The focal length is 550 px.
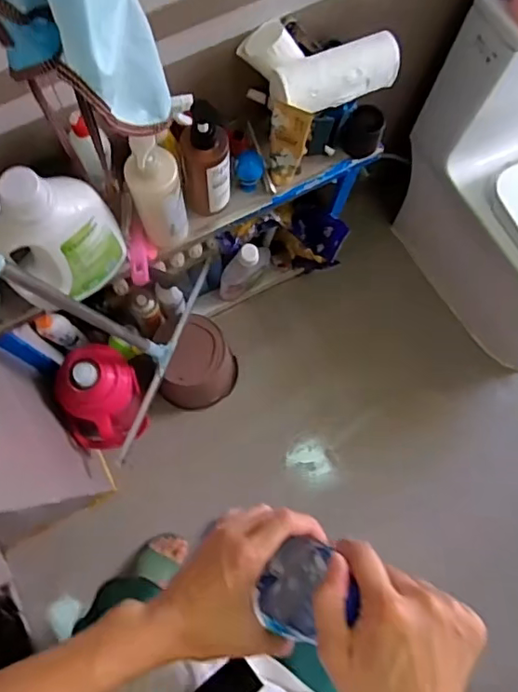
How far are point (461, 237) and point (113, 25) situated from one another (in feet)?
4.192

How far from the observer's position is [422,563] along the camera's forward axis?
1.770 meters

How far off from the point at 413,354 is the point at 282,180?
946 mm

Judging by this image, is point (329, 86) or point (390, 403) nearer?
point (329, 86)

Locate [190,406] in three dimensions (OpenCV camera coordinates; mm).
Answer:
(-169, 144, 1342)

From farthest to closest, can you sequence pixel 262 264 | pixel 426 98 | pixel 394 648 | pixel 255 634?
pixel 262 264 > pixel 426 98 > pixel 255 634 > pixel 394 648

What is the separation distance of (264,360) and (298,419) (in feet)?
0.774

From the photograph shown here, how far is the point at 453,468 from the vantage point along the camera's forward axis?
67.62 inches

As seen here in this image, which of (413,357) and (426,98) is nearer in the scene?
(426,98)

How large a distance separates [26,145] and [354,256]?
3.375ft

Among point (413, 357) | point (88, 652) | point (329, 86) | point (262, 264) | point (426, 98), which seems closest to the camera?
point (88, 652)

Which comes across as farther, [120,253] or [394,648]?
[120,253]

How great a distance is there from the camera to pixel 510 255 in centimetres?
113.9

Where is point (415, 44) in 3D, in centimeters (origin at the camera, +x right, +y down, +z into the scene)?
(28.6, -55.5, 99.4)

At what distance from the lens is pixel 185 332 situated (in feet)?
3.915

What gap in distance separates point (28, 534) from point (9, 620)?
186 mm

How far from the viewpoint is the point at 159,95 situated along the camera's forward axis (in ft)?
1.270

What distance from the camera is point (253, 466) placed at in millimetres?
1776

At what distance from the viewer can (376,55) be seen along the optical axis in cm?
74.4

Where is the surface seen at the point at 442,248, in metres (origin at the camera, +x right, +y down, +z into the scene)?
(0.487, -0.264, 1.478)

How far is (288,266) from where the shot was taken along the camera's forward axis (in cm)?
139.9

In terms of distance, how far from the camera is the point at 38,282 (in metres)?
0.734

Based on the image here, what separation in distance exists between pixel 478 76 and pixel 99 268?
73.2 centimetres
